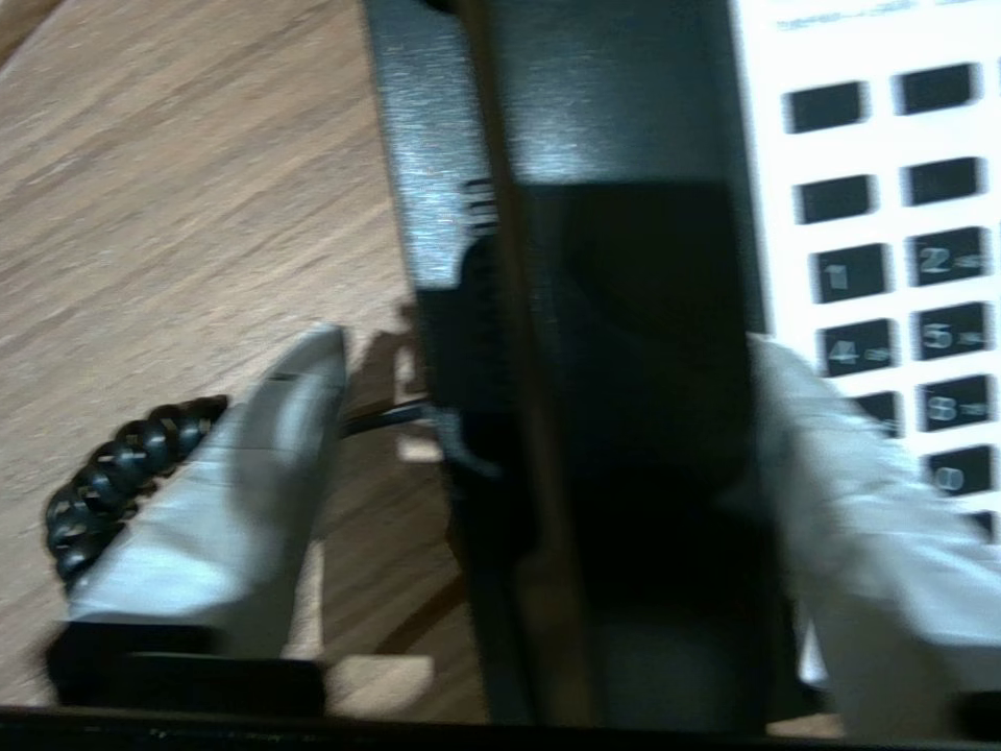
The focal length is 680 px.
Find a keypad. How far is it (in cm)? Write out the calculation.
Location: (946, 272)
Edge pixels: (912, 262), (984, 250)
Size in pixels = sqrt((984 - 912)^2 + (262 - 250)^2) = 73 px
True size ≈ 1.5 cm
Depth = focal length * true size / size in pixels = 680 * 1.5 / 73 = 14.0 cm
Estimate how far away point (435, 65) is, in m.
0.133
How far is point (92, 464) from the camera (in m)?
0.169
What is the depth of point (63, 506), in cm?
17.0
